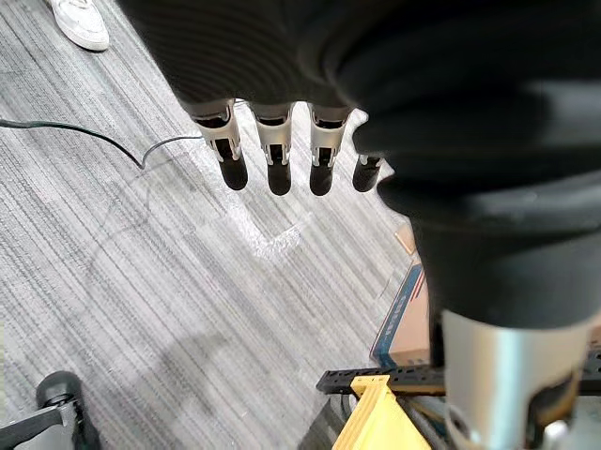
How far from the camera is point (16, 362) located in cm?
42.1

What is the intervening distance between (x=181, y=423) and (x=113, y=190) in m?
0.474

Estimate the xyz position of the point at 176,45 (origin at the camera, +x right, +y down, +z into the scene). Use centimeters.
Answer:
(-3.0, -4.2, 6.4)

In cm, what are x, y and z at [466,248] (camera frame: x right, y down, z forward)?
(3.0, 0.3, 5.4)

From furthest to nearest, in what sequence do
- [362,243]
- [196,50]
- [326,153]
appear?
[362,243], [326,153], [196,50]

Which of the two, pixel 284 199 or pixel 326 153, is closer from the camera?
pixel 326 153

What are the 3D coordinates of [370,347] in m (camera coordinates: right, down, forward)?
(0.181, 0.330, 0.819)

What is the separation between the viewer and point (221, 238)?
69.7 centimetres

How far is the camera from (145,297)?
0.548 m

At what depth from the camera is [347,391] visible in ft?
1.999

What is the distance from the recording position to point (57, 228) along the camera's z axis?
520mm

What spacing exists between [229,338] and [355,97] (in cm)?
62.9

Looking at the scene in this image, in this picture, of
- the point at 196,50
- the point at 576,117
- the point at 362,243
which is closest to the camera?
the point at 576,117

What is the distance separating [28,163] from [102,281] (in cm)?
26.3

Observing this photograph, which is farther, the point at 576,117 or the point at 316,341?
the point at 316,341

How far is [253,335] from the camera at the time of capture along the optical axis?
0.639 metres

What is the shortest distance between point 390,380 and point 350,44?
588 millimetres

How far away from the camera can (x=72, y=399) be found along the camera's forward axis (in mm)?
423

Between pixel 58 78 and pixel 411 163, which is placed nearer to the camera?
pixel 411 163

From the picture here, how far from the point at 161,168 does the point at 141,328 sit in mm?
368

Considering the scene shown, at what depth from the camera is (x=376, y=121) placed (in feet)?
0.191

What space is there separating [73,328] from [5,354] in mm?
87

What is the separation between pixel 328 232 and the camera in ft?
3.036
